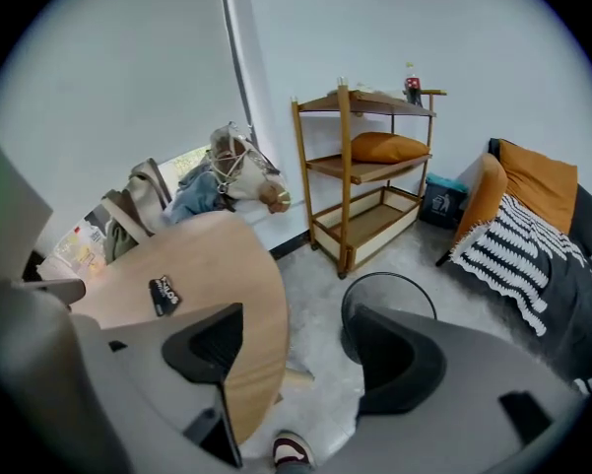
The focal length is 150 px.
Estimate how far from the lens the surface at (328, 186) is.
Options: 41.9 centimeters | 75.2 centimeters
Answer: 75.2 centimeters
between the wooden shelf at (367, 170) and the surface at (422, 204) which is further from camera
Options: the surface at (422, 204) | the wooden shelf at (367, 170)
Answer: the surface at (422, 204)
Let me check the distance from the wooden shelf at (367, 170) to the surface at (423, 172).
Options: 17.8 centimeters | 57.4 centimeters | 9.9 centimeters | 31.9 centimeters
Answer: 57.4 centimeters
